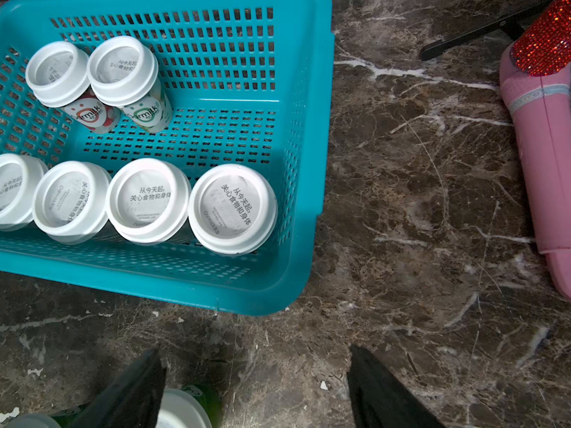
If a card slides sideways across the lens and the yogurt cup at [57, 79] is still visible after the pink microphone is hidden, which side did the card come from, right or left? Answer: right
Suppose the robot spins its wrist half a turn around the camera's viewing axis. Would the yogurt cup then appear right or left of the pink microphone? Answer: right
